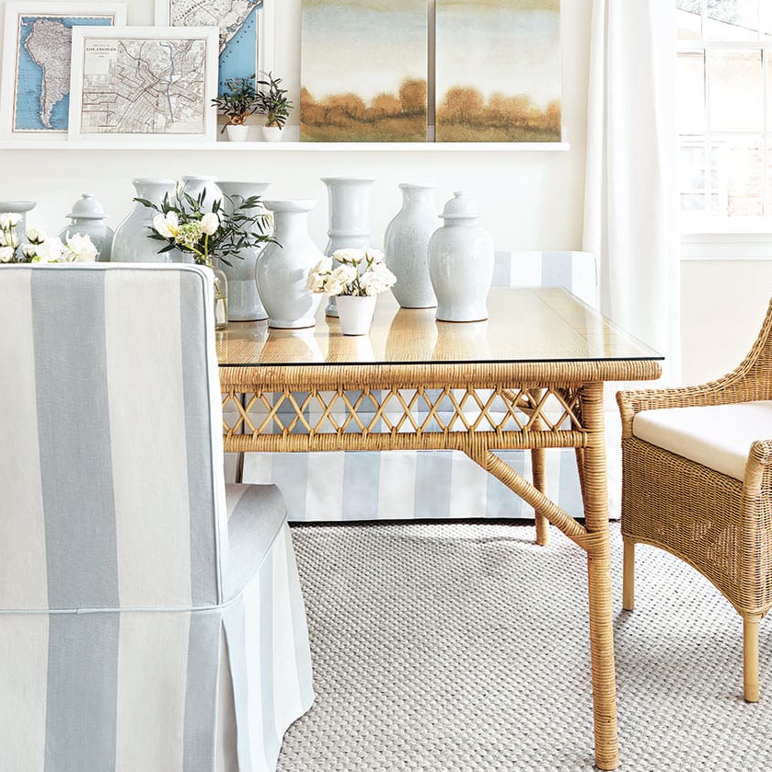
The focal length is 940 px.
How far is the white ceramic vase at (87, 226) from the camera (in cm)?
216.8
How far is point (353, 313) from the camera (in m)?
1.867
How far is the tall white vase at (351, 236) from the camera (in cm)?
218.2
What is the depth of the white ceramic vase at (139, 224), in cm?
201.4
